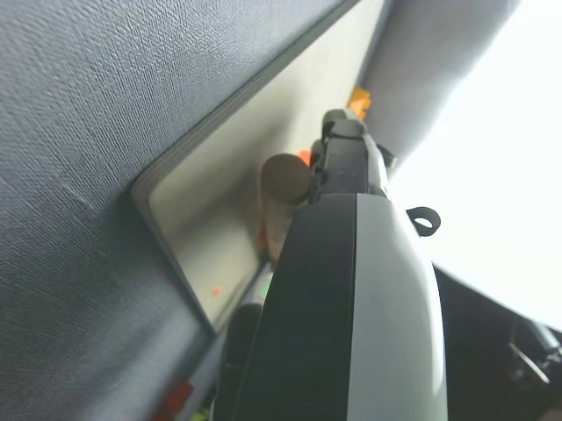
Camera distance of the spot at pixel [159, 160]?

10.0 cm

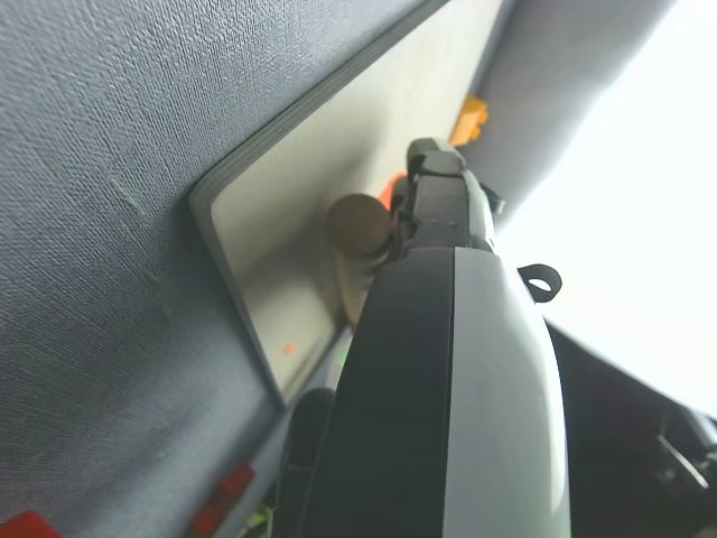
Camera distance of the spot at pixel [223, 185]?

10.2 cm

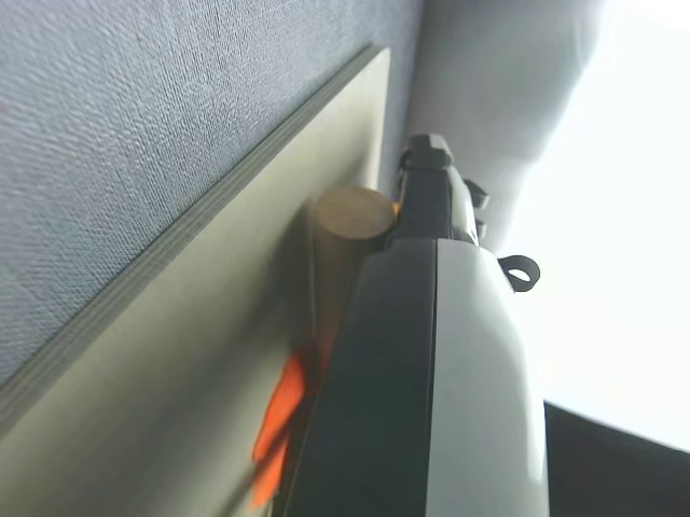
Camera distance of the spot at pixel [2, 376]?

4.8 cm

